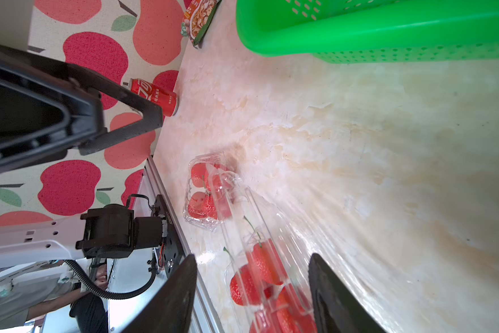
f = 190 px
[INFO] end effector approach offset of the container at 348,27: 53 mm
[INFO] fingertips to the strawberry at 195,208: 220 mm
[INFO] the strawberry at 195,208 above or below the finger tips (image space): above
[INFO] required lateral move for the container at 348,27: right
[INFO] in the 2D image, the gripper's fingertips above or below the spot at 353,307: above
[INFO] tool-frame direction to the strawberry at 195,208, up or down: down
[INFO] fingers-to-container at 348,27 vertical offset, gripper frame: 101 mm up
